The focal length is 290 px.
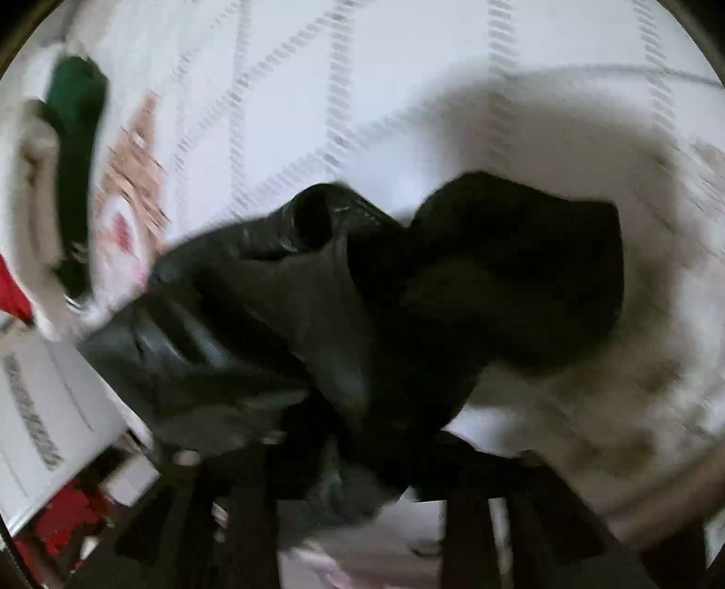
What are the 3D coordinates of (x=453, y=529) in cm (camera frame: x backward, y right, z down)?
(-4.1, 1.8, 4.8)

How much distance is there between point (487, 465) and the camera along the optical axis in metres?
0.061

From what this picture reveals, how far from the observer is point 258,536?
0.037 meters

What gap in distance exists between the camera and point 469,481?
57mm

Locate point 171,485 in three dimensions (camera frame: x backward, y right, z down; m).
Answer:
(-0.047, -0.050, 0.048)

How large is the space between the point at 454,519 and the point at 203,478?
6.3cm

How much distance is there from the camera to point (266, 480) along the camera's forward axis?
5.8 centimetres

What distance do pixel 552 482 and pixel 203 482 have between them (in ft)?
0.299

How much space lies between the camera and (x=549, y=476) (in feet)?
0.163

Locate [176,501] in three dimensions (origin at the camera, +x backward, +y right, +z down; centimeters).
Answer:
(-4.2, -4.5, 4.8)

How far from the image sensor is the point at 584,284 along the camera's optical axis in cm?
7.3

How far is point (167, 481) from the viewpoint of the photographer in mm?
49

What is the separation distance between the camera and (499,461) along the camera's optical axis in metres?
0.061

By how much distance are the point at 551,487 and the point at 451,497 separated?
1.07 inches

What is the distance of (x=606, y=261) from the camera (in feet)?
0.224
